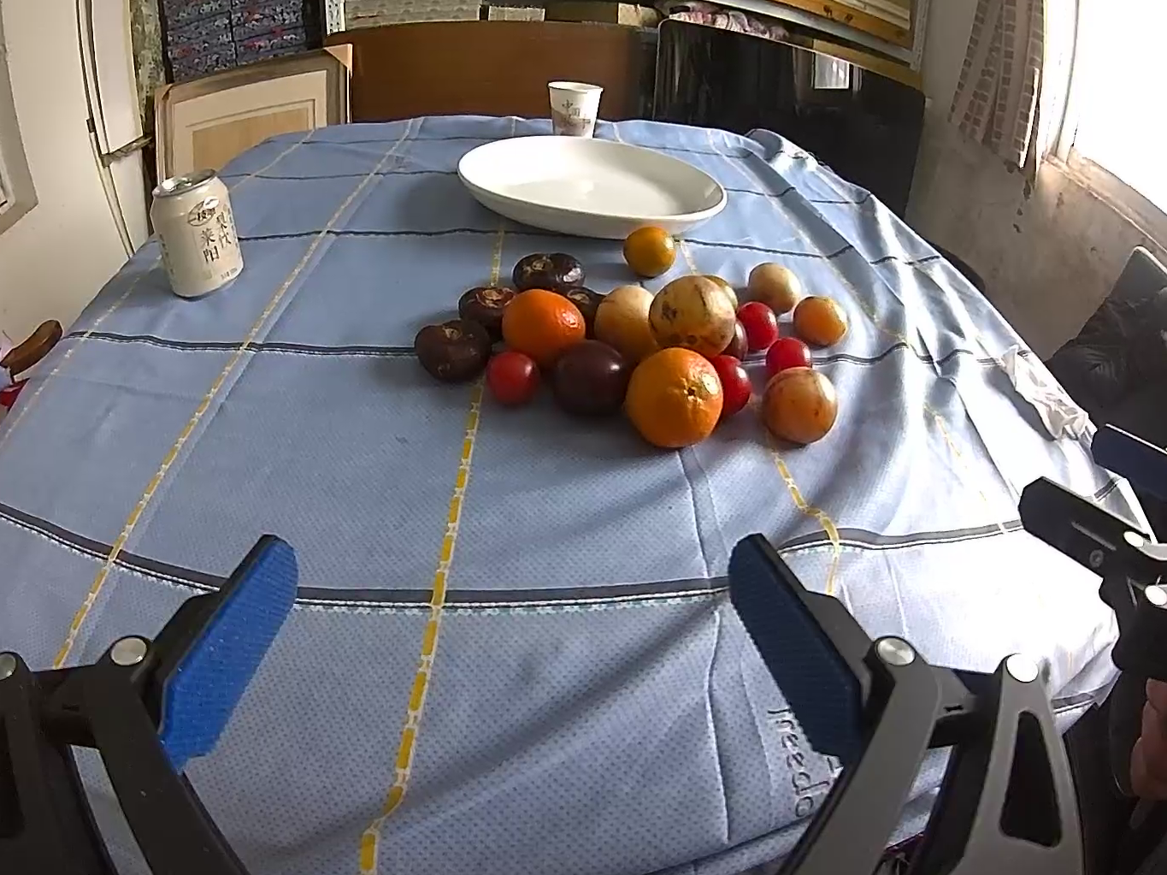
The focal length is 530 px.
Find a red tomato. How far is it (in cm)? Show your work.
Location: (511, 376)
Edge pixels: (512, 351), (512, 405)
Size in pixels = 405 - 351 = 54 px
Real size ~ 2.8 cm
Depth = focal length * real size / size in pixels = 530 * 2.8 / 54 = 27.5 cm
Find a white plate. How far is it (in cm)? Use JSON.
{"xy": [559, 184], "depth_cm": 51.5}
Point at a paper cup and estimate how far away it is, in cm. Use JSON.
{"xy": [573, 98], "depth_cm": 60.4}
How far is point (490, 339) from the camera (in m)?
0.307
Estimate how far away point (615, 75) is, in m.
1.281
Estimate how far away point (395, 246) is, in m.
0.412
